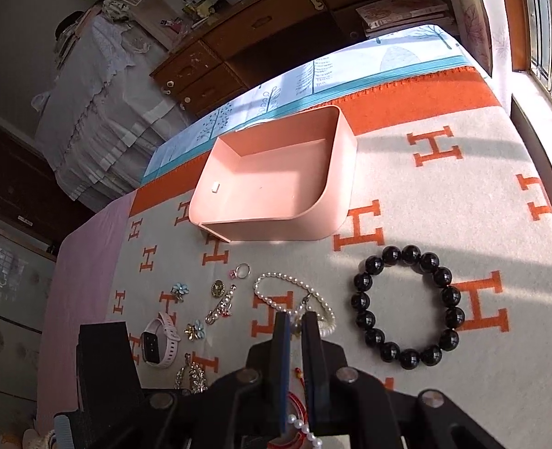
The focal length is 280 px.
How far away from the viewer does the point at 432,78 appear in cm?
25.5

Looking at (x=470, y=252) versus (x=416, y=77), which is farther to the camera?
(x=416, y=77)

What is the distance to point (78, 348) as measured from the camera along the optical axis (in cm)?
11.9

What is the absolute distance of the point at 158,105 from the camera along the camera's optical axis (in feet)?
4.115

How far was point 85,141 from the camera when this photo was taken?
1.424m

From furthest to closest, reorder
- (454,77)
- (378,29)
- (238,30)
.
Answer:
(238,30), (378,29), (454,77)

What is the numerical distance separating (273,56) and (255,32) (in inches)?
13.98

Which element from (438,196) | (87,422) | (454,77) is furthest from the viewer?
(454,77)

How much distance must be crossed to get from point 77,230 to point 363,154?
171.3 cm

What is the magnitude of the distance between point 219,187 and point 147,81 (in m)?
1.236

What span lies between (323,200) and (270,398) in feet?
0.541

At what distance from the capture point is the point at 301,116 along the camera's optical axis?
0.922ft

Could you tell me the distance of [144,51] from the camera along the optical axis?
1.135m

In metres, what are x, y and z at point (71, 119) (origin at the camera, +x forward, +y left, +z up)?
(1.363, 1.335, 0.710)

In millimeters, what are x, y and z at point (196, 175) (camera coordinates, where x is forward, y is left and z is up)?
(441, 130, 81)

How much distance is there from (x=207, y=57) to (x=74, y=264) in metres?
1.188

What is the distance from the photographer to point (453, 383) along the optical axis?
13.6 centimetres

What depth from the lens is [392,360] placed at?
0.536 feet

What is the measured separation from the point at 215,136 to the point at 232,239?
24.3 cm

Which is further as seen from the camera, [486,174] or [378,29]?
[378,29]

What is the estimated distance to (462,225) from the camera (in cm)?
18.0

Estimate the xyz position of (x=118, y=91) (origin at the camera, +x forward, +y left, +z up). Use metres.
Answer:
(1.130, 0.796, 0.678)

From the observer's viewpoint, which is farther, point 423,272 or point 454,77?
point 454,77
